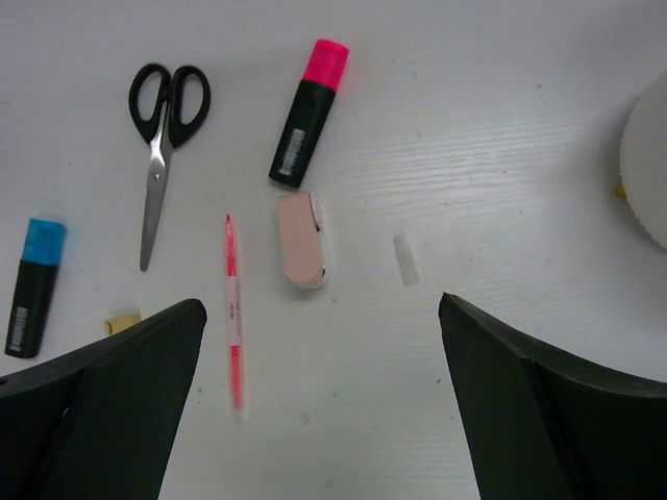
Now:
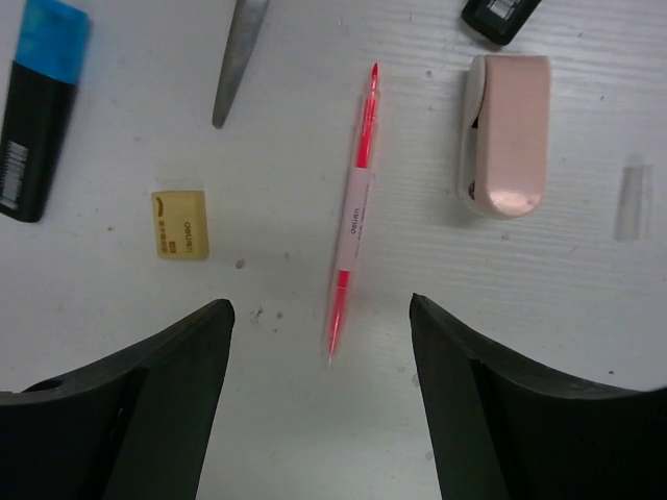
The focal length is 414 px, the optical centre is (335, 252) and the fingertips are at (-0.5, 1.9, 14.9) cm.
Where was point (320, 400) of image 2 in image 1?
[238, 450]
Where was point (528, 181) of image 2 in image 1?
[310, 261]
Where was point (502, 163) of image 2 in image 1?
[291, 254]
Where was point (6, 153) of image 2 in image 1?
[15, 315]
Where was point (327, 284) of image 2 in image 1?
[226, 359]
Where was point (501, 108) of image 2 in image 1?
[285, 224]
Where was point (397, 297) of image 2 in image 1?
[275, 358]
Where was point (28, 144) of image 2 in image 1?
[28, 306]
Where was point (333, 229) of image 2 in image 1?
[223, 320]
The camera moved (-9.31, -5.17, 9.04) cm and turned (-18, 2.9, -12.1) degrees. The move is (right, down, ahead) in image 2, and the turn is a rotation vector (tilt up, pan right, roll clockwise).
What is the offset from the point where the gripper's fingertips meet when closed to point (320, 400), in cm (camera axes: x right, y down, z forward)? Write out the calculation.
Same point in image 1: (238, 450)
Lens distortion: small
With the camera's turn undone = (238, 450) rotated by (18, -2.9, 12.1) degrees = (201, 285)
Disparity in x = 201 − 320 = -119 px
Pixels from centre = 201 − 335 = -134 px
Depth = (focal length × move right − pixels from centre × move ahead) / disparity = (414 × (-9.31) − (-134) × 9.04) / (-119) = (-3854.34 − (-1211.36)) / (-119) = -2642.98 / (-119) = 22.2 cm
Right of the camera = (x − centre x) × depth / focal length = (320 − 335) × 22.2 / 414 = -0.8 cm
Down from the camera = (y − centre y) × depth / focal length = (400 − 252) × 22.2 / 414 = 7.9 cm
Offset = (right, down, depth) − fingertips = (-0.8, 7.9, 22.2) − (-0.5, 1.9, 14.9) = (-0.3, 6.0, 7.3) cm
Is that point where the fingertips would close? no
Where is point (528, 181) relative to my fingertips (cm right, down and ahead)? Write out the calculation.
Same point in image 1: (310, 261)
Lens distortion: small
With the camera's turn undone = (310, 261) rotated by (18, -2.9, 12.1) degrees = (300, 120)
Disparity in x = 300 − 528 = -228 px
Pixels from centre = 300 − 335 = -35 px
Depth = (focal length × move right − pixels from centre × move ahead) / disparity = (414 × (-9.31) − (-35) × 9.04) / (-228) = (-3854.34 − (-316.4)) / (-228) = -3537.94 / (-228) = 15.5 cm
Right of the camera = (x − centre x) × depth / focal length = (528 − 335) × 15.5 / 414 = 7.2 cm
Down from the camera = (y − centre y) × depth / focal length = (181 − 252) × 15.5 / 414 = -2.7 cm
Offset = (right, down, depth) − fingertips = (7.2, -2.7, 15.5) − (-0.5, 1.9, 14.9) = (7.7, -4.6, 0.6) cm
Is that point where the fingertips would close? no
